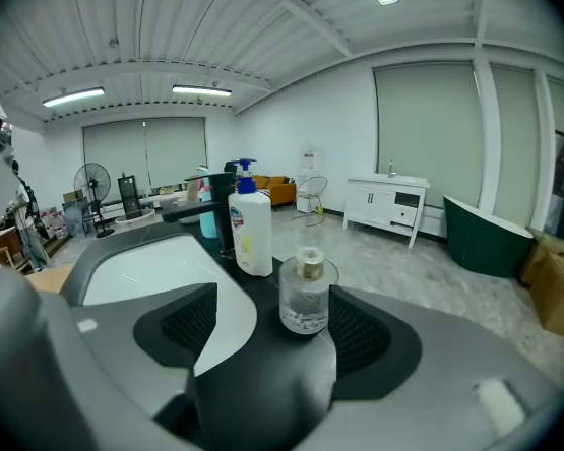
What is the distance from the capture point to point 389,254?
5.062 feet

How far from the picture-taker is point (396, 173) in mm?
1936

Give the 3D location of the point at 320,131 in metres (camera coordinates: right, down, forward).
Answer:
(0.743, -1.753, 2.545)

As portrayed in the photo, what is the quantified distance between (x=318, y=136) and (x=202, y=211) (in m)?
2.990

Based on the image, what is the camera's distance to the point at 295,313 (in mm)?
158

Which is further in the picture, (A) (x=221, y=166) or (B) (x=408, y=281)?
(A) (x=221, y=166)

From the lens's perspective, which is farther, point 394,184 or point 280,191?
point 280,191

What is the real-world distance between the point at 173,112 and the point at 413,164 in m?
5.545

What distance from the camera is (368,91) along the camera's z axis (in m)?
1.751

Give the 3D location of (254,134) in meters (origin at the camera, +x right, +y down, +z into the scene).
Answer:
(-0.762, -2.570, 3.864)

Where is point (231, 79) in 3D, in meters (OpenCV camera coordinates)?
(-0.961, -2.815, 2.139)

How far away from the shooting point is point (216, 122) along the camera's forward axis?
155.11 inches

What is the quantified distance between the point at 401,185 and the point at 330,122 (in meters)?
1.703

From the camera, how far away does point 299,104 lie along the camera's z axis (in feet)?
8.711

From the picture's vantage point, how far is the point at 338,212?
2771 millimetres

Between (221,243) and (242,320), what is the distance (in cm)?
19.0

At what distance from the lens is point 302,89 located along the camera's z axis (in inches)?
97.73

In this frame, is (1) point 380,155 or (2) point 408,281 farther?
(1) point 380,155

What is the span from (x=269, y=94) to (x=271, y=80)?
0.411 meters

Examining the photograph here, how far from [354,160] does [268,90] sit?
8.318 ft

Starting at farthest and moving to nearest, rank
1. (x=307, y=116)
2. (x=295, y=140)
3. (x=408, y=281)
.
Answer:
(x=295, y=140) > (x=307, y=116) > (x=408, y=281)

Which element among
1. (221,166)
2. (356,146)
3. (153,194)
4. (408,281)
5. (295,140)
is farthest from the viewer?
(221,166)

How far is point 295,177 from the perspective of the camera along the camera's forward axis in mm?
3280
